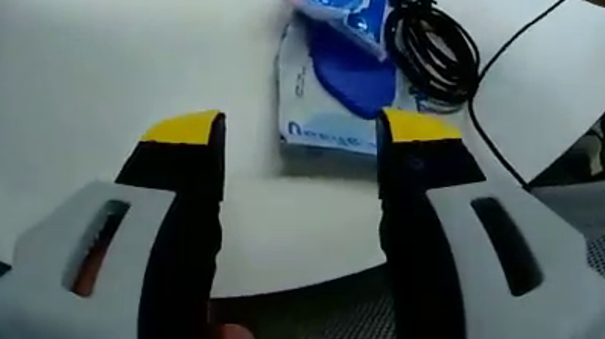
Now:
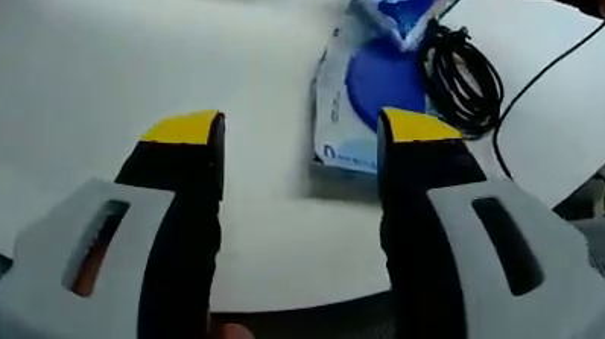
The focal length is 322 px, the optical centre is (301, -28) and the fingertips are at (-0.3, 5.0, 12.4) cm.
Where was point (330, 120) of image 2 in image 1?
[295, 96]
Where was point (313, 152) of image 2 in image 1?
[278, 130]
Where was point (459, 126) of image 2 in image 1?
[437, 98]
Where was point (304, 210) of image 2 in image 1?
[275, 189]
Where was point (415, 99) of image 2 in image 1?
[386, 73]
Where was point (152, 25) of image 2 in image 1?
[115, 15]
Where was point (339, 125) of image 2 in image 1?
[305, 100]
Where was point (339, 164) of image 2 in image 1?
[305, 142]
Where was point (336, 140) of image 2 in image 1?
[302, 116]
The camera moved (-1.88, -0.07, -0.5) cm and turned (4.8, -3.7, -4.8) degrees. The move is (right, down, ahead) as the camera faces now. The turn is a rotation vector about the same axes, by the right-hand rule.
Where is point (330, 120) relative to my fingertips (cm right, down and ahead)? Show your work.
Same point in image 1: (295, 96)
Lens distortion: too large to triangulate
Estimated depth ≈ 20.2 cm
Right of the camera ≈ 2.0 cm
Down from the camera ≈ 10.1 cm
From the fingertips = (right, down, depth) − fingertips = (2.0, 10.1, 20.2) − (-0.3, 5.0, 12.4) = (2.3, 5.1, 7.8) cm
Would closing now pinch that exact spot? no
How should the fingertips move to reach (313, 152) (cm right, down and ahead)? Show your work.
Same point in image 1: (278, 130)
Lens distortion: too large to triangulate
Estimated depth ≈ 17.5 cm
Right of the camera ≈ 0.8 cm
Down from the camera ≈ 11.0 cm
From the fingertips = (right, down, depth) − fingertips = (0.8, 11.0, 17.5) − (-0.3, 5.0, 12.4) = (1.1, 6.0, 5.1) cm
Would closing now pinch that exact spot? no
